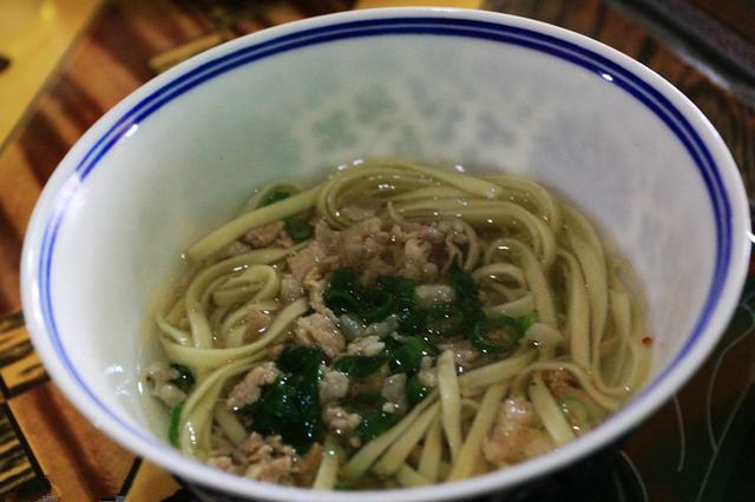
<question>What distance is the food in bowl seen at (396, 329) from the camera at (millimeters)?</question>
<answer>The camera is 272 mm from the food in bowl seen at (396, 329).</answer>
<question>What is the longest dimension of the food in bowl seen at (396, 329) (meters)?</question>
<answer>I'd guess 0.110 m.</answer>
